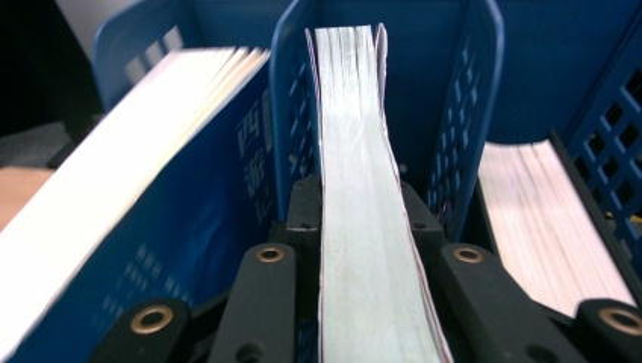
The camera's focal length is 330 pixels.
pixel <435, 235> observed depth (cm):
8.1
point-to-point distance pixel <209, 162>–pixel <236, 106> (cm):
3.0
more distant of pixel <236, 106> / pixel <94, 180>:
pixel <236, 106>
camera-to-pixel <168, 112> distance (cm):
14.3
